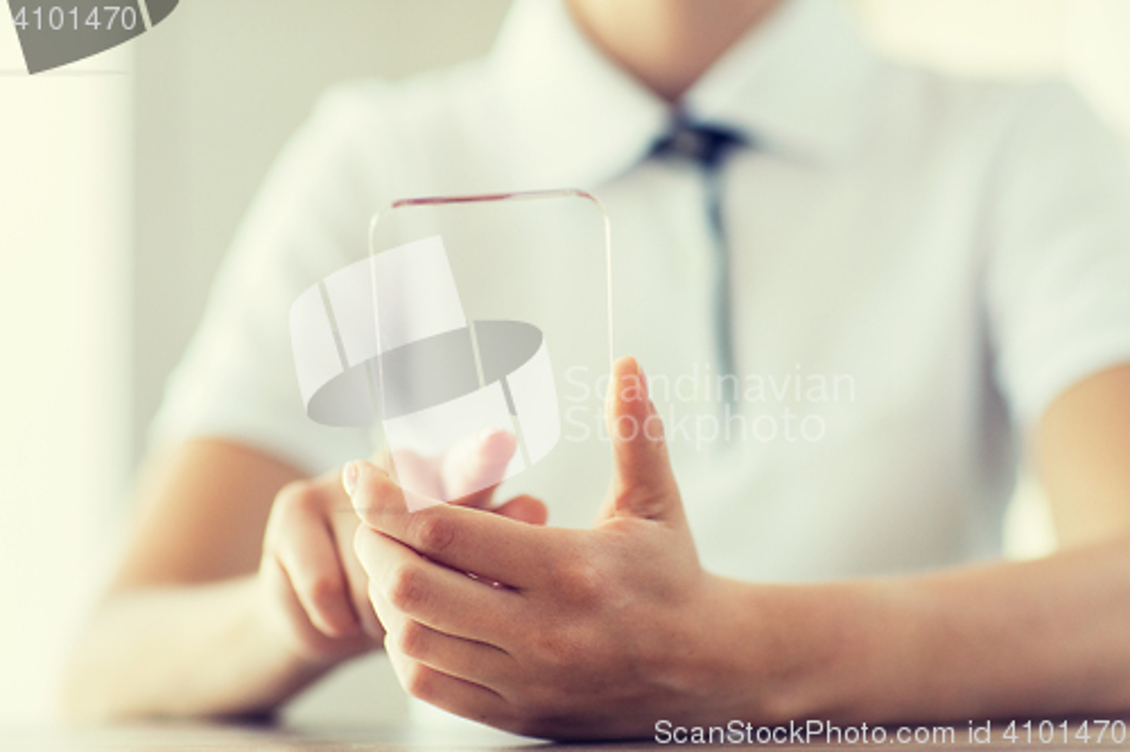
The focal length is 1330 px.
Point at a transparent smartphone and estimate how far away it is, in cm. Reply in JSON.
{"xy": [493, 346], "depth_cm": 41.7}
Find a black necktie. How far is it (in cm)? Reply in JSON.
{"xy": [713, 190], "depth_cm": 63.0}
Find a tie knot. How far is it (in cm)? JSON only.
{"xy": [697, 143], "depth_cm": 62.2}
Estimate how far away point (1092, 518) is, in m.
0.597
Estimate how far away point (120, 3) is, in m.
0.470
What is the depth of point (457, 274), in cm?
42.8
